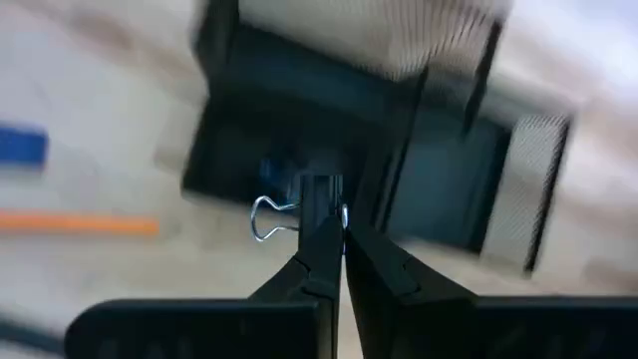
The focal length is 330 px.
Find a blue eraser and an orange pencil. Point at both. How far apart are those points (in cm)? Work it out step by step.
Blue eraser: at (23, 140), depth ~ 16.9 cm
Orange pencil: at (41, 222), depth ~ 17.6 cm
Gap across the image ~ 4.5 cm
Depth gap = 17.6 - 16.9 = 0.7 cm
Distance = sqrt(gap across the image**2 + depth gap**2) = sqrt(4.5**2 + 0.7**2) = 4.6 cm
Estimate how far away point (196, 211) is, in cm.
19.6
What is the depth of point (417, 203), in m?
0.230
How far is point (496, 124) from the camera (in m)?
0.242
